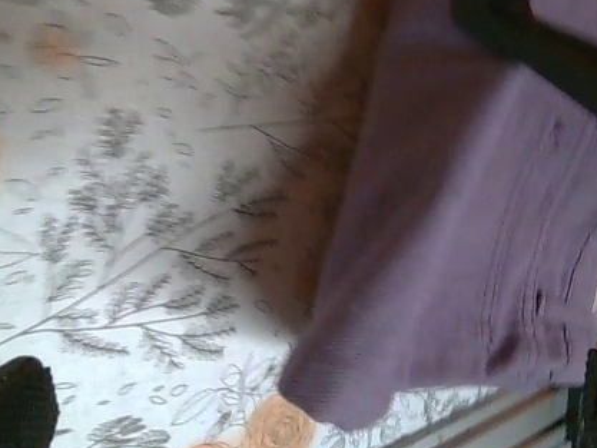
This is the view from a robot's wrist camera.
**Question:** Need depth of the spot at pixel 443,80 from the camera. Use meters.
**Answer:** 0.189

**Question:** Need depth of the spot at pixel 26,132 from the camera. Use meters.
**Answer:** 0.176

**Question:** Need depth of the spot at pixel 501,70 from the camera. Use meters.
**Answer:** 0.177

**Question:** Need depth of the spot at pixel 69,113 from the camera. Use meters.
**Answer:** 0.183

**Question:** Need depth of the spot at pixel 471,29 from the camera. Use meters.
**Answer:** 0.183

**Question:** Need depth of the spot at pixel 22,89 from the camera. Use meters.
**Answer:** 0.173

